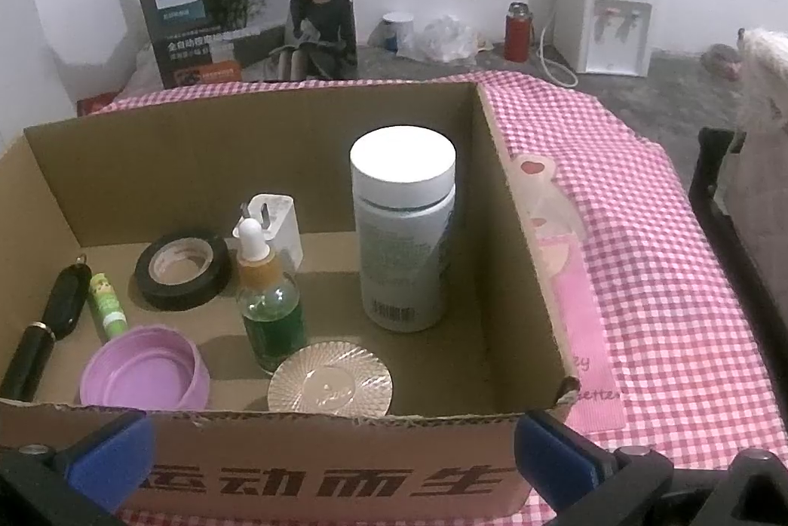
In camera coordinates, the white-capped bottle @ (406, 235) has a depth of 0.28 meters.
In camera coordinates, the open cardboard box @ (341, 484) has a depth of 0.22 meters.
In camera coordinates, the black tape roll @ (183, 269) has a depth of 0.38 meters.
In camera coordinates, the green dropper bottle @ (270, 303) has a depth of 0.28 meters.
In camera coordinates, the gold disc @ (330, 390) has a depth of 0.26 meters.
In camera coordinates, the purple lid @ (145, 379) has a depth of 0.32 meters.
